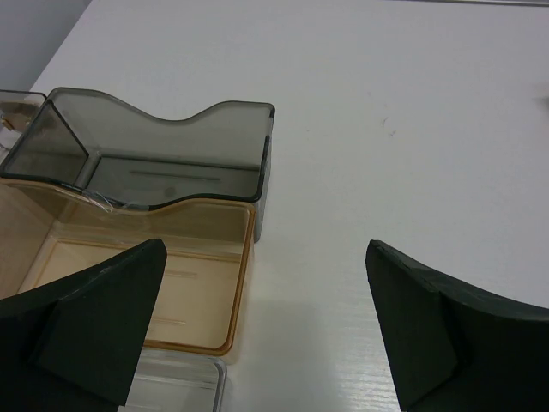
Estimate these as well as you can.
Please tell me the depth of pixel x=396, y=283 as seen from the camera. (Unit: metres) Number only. 0.112
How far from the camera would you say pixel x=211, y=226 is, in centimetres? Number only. 22.6
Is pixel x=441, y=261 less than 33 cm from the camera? Yes
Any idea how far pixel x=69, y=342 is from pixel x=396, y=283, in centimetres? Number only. 9.7
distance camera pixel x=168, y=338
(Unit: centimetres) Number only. 20.9
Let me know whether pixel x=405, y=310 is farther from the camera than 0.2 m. No
